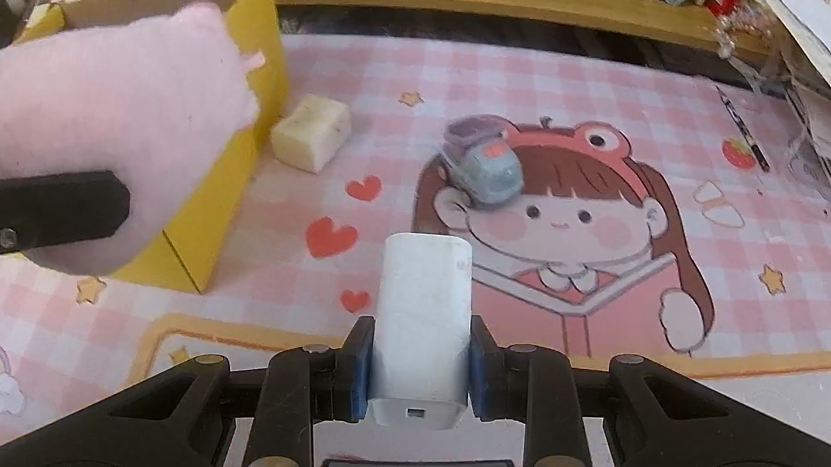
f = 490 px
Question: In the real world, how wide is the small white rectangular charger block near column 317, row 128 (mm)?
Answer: About 62 millimetres.

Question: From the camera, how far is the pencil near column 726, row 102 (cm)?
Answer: About 42.8 centimetres.

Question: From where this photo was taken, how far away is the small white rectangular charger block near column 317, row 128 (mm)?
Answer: About 347 millimetres.

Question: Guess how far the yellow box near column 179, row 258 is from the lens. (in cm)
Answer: About 26.0 centimetres.

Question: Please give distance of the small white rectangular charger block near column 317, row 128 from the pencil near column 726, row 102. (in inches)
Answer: About 16.2 inches.

